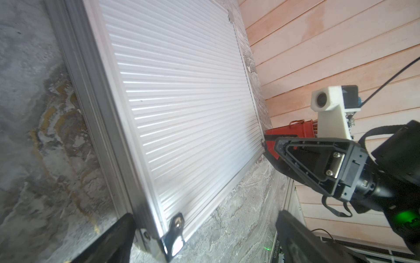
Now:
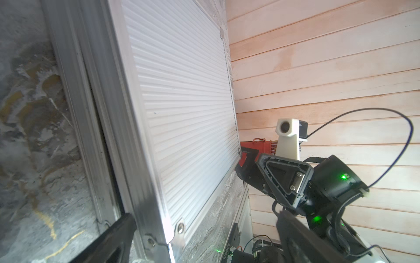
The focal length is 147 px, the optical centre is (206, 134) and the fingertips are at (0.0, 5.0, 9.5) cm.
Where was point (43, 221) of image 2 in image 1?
[87, 217]
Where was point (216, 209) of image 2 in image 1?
[257, 203]
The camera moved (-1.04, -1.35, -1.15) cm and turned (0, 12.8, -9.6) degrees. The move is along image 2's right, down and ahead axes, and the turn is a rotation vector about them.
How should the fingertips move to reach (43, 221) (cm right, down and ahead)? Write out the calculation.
Same point in image 1: (87, 217)
Lens distortion: small
Corrected for the turn = (87, 217) rotated by (0, -12.8, 9.6) degrees = (2, 210)
Disparity in x = 2 − 43 = -41 px
Pixels from centre = 2 − 206 = -204 px
Depth = (focal length × move right − pixels from centre × move ahead) ÷ disparity = (147 × (-1.04) − (-204) × (-1.15)) ÷ (-41) = (-152.88 − 234.6) ÷ (-41) = -387.48 ÷ (-41) = 9.5 cm
Right of the camera ≈ -10.5 cm
Down from the camera ≈ 5.2 cm
From the fingertips = (right, down, depth) − fingertips = (-10.5, 5.2, 9.5) − (0.0, 5.0, 9.5) = (-10.5, 0.2, 0.0) cm
Between the fingers? no
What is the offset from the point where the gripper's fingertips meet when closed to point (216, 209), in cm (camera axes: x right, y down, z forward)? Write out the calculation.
Same point in image 1: (257, 203)
Lens distortion: small
Corrected for the turn = (257, 203) rotated by (0, -12.8, 9.6) degrees = (211, 205)
Disparity in x = 211 − 216 = -5 px, too small to triangulate
Estimated depth ≈ 34.0 cm
Right of the camera ≈ 2.3 cm
Down from the camera ≈ 16.2 cm
From the fingertips = (right, down, depth) − fingertips = (2.3, 16.2, 34.0) − (0.0, 5.0, 9.5) = (2.3, 11.2, 24.5) cm
Between the fingers? no
